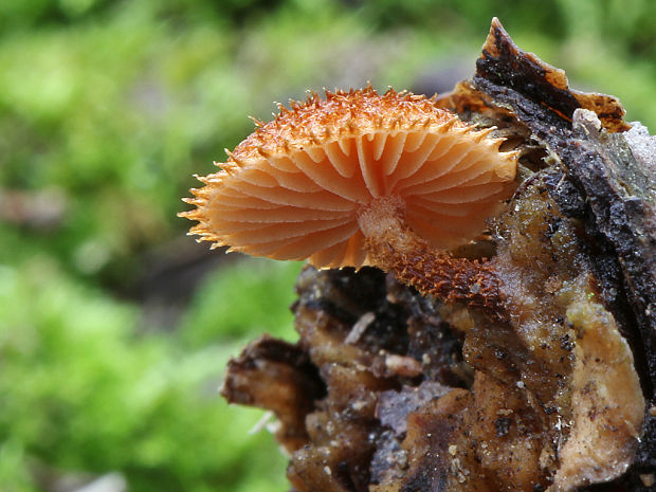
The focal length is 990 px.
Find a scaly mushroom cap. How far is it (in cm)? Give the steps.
Location: (351, 176)
Edges: (186, 201), (516, 157)
Apparent size = √((516 − 186)² + (201 − 157)²) = 333 px
Physical size ≈ 1.3 cm
Depth = focal length × physical size ÷ apparent size = 990 × 1.3 ÷ 333 = 3.9 cm
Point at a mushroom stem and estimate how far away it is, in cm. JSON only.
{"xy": [425, 259], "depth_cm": 3.9}
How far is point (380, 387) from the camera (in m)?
0.043
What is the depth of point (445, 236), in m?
0.042
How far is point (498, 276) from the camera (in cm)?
3.7
